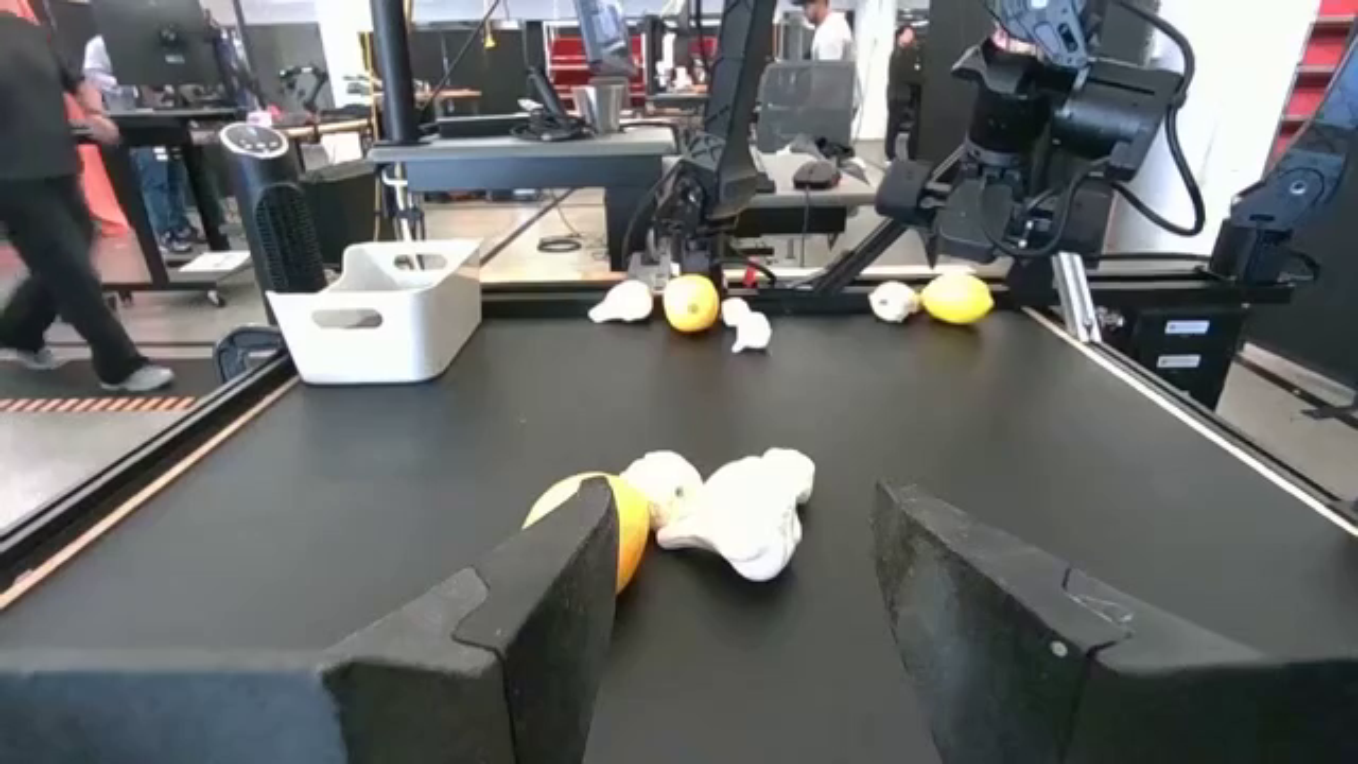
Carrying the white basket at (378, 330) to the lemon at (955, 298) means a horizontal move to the right in the frame.
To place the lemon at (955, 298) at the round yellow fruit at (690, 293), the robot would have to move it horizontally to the left in the image.
